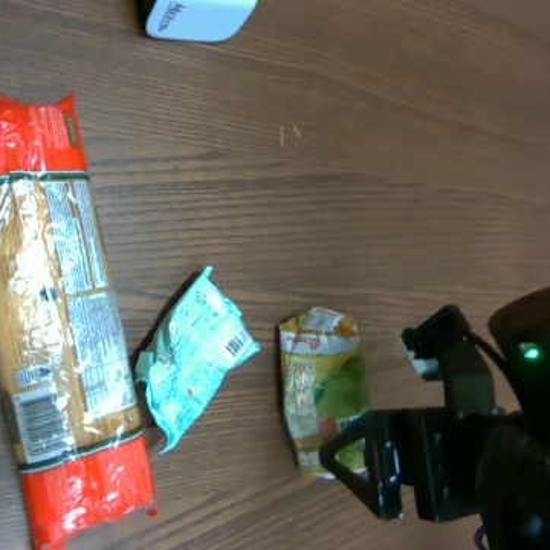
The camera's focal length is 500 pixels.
In the gripper frame, the vertical correction needed to align with the white barcode scanner is 7.7 centimeters up.
To be level with the teal packet, the gripper must still advance 24.4 centimeters.
The side offset from the fingertips to the white barcode scanner works out to 3.1 centimeters to the left.
Along the gripper's pointing direction, the white barcode scanner lies ahead of the fingertips by 38.2 centimeters.
